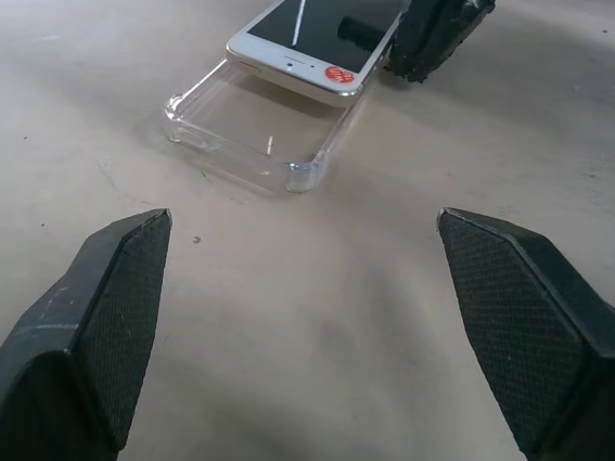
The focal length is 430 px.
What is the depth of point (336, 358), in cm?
10.2
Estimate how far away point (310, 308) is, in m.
0.110
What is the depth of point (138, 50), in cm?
17.9
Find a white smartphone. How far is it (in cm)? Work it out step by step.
Pixel: (322, 39)
Endpoints: (271, 6), (384, 53)
Span in pixels = sqrt((384 - 271)^2 + (53 - 6)^2) = 122 px
True span ≈ 5.7 cm
Distance = focal length * true span / span in pixels = 430 * 5.7 / 122 = 20.1 cm
